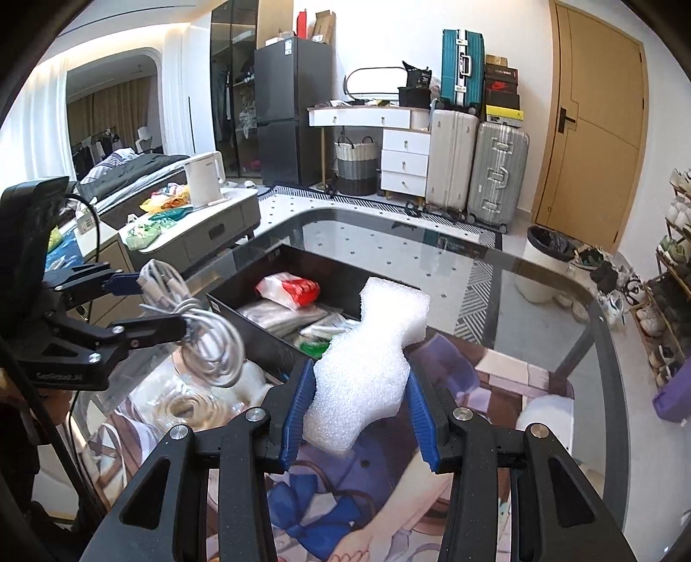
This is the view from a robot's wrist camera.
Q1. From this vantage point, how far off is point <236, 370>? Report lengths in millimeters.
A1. 139

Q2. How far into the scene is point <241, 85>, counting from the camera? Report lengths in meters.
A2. 1.792

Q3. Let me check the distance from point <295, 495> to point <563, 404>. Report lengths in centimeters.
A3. 28.6

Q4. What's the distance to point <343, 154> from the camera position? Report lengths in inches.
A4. 71.8

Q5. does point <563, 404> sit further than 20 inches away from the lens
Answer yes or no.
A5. No

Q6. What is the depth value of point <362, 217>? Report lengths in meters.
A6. 0.586

